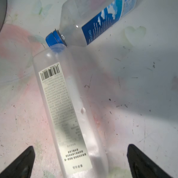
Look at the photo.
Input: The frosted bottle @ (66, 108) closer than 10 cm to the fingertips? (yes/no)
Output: Yes
